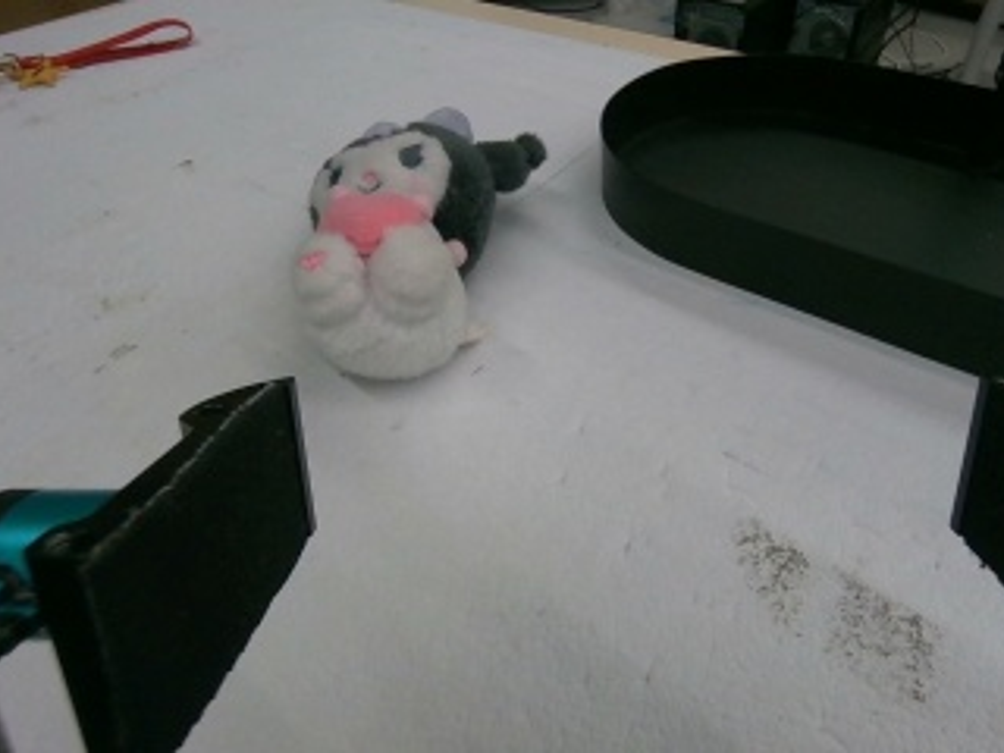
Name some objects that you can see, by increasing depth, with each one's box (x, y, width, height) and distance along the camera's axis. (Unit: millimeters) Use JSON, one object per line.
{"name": "plush toy", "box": [295, 110, 251, 270], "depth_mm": 203}
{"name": "red strap", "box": [19, 19, 176, 50], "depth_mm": 457}

